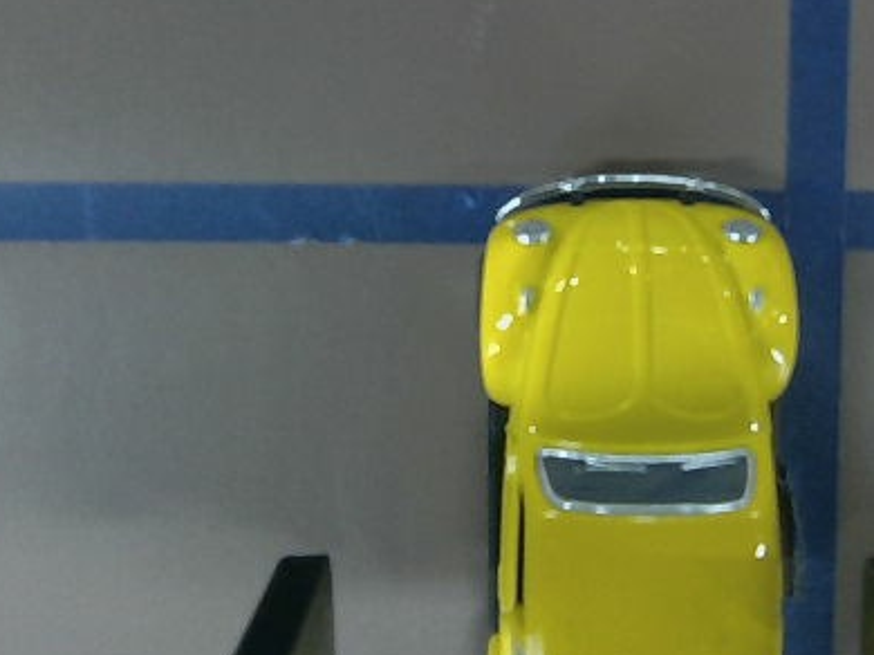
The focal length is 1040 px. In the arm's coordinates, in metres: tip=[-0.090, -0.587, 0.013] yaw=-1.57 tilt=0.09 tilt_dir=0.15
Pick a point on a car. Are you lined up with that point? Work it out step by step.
Car: pixel (637, 292)
Going straight down, the gripper lands at: (593, 596)
Offset right in the image ≈ 0.007 m
Offset up in the image ≈ 0.048 m
Image right, in the arm's axes = (cos(yaw), sin(yaw)) = (cos(-1.57), sin(-1.57)) = (0.001, -1.000)
Image up, in the arm's axes = (-sin(yaw), cos(yaw)) = (1.000, 0.001)
Move = offset right * image right + offset up * image up = 0.007 * (0.001, -1.000) + 0.048 * (1.000, 0.001) = (0.048, -0.007) m
Goal = tip + move = (-0.090, -0.587) + (0.048, -0.007) = (-0.042, -0.594) m
Distance to move = sqrt(0.048^2 + (-0.007)^2) = 0.049 m
Lined up (within 0.02 m)? 0.049 >= 0.02, so no
